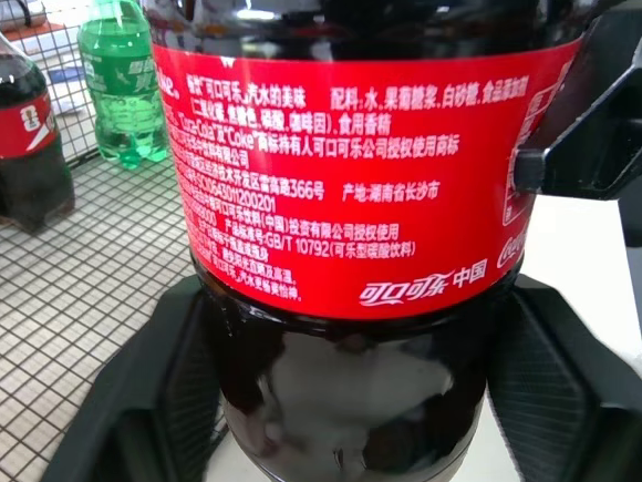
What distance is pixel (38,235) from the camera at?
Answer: Around 30.5 cm
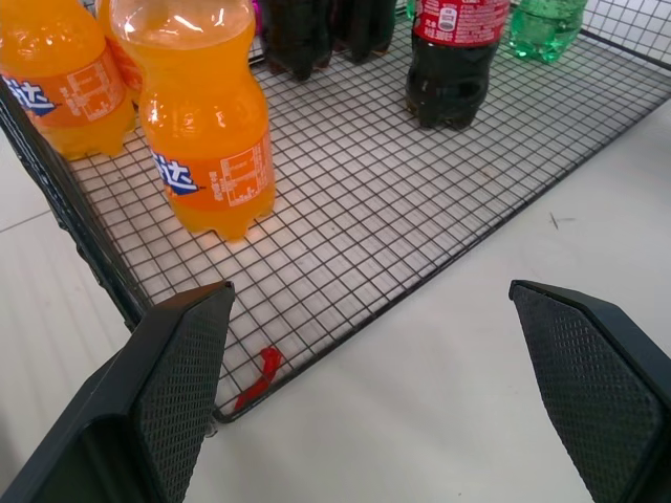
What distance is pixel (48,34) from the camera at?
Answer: Around 22.1 cm
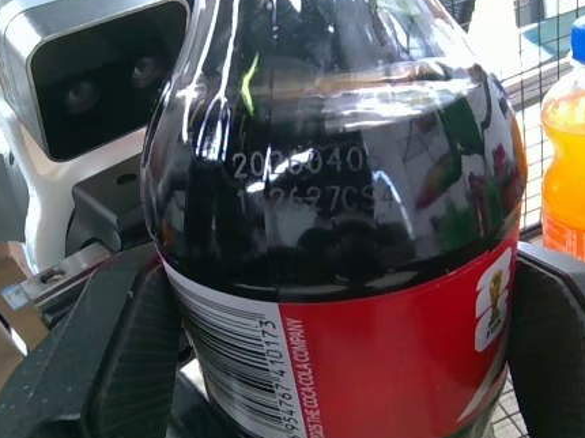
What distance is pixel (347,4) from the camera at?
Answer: Around 7.0 cm
